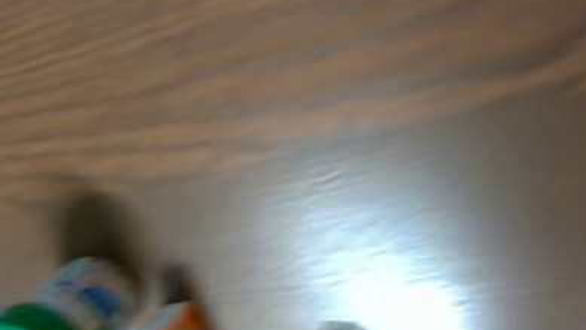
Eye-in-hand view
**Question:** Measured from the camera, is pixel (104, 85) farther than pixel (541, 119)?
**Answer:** yes

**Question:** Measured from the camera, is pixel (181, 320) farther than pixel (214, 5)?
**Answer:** yes

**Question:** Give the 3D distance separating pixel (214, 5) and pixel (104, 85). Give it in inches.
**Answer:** 3.3

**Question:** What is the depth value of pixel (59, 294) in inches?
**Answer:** 11.1

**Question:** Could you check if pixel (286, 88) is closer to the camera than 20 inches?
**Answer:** yes

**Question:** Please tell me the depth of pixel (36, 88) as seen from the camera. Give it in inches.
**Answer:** 11.7

